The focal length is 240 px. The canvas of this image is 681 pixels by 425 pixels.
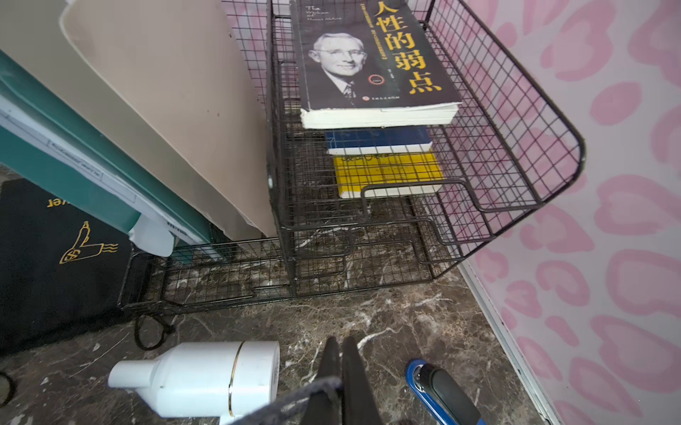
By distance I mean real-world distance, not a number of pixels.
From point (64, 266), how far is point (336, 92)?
1.428 feet

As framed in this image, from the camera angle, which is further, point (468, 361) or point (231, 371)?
point (468, 361)

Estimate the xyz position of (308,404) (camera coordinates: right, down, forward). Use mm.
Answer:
(-8, 46, 62)

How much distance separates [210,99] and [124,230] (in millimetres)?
165

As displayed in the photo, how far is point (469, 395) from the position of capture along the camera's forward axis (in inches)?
12.37

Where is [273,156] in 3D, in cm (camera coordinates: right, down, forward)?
(-3.8, -3.1, 14.2)

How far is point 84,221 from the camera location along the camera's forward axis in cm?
36.4

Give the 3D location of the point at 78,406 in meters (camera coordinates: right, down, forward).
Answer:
(-0.298, 0.207, 0.273)

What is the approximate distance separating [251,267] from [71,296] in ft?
0.739

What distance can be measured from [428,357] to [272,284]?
240 millimetres

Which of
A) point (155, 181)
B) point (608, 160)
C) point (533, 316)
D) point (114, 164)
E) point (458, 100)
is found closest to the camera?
point (114, 164)

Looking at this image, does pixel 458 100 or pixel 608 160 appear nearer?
pixel 458 100

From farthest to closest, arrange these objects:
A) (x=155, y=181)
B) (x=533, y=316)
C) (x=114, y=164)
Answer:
(x=533, y=316), (x=155, y=181), (x=114, y=164)

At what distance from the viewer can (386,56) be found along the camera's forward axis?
0.254 metres

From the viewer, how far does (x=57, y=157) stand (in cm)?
16.0

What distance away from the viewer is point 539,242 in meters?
0.329

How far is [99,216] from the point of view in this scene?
226 millimetres

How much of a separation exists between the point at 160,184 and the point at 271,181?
0.135 meters

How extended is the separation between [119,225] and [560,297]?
53.6 centimetres

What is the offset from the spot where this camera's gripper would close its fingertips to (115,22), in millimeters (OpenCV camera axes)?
(-116, -143, 28)

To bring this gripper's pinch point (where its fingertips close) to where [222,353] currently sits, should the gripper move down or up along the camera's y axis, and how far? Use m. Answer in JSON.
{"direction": "down", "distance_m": 0.092}

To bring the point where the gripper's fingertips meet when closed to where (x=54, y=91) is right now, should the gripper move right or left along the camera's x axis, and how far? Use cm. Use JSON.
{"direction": "left", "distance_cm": 15.3}

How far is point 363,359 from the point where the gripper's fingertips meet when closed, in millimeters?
265

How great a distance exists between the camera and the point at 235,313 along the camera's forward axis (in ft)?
1.093

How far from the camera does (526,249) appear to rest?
0.351 metres

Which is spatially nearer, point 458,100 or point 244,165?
point 458,100

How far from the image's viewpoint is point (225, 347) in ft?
0.875
